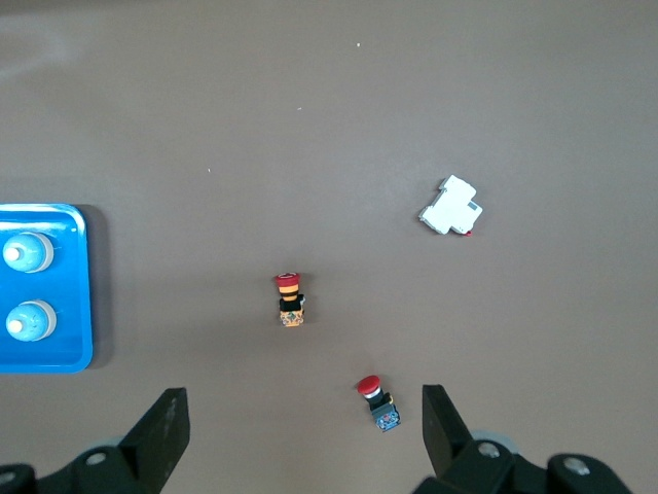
Input: Range to the surface at (610, 426)? Reply in plain English.
Output: Roughly 61.7 centimetres.
Input: How far from the camera would you say the surface at (126, 70) is? Reply in plain English.
Output: Around 60.4 centimetres.
Input: What is the distance between the camera and the surface at (240, 472)? Reply in plain English.
Output: Close to 65.0 centimetres.
Input: please estimate depth for the surface at (355, 173)
Reply in plain English.
Output: Estimated at 60.4 centimetres.
Input: Estimate how far from the lens the surface at (100, 437) is. Reply in plain English.
Output: I'd estimate 65.5 centimetres.
Input: Tell me the distance from the camera to the surface at (409, 206). Reply in plain English.
Output: I'd say 60.4 centimetres.
Input: Distance, the surface at (484, 359) to the surface at (355, 173)? Reply in plain English.
Output: Roughly 35.2 centimetres.
